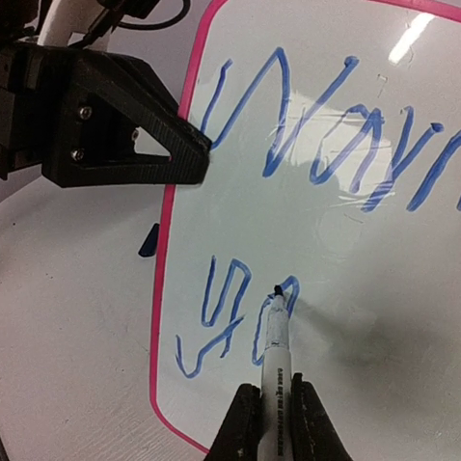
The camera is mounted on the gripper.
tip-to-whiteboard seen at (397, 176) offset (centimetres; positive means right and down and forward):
(4, -5, 5)
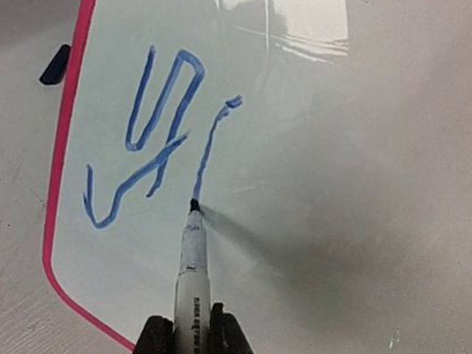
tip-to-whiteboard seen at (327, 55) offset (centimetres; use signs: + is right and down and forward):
(4, -6, 4)
